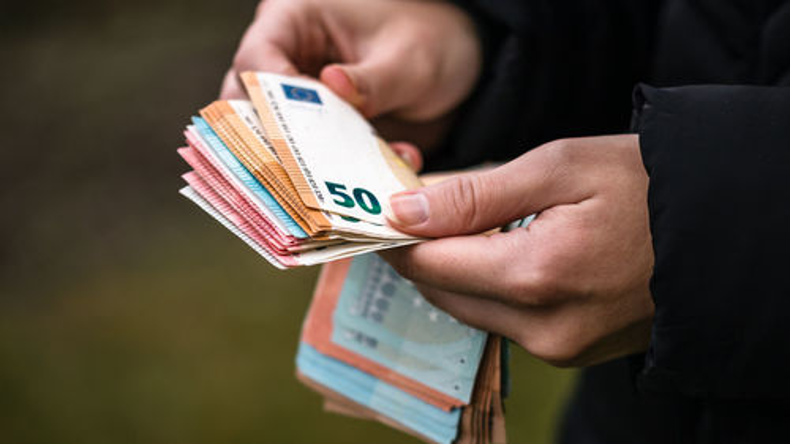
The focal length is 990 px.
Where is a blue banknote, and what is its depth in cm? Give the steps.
Position in the image: (378, 395)
Endpoints: (297, 356), (455, 433)
Apparent size = √((455 − 297)² + (433 − 356)²) = 176 px
Physical size ≈ 7.2 cm
Depth = focal length × physical size / apparent size = 990 × 7.2 / 176 = 40.5 cm
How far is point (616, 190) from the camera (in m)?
0.329
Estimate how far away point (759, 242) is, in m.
0.301
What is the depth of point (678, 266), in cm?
30.7
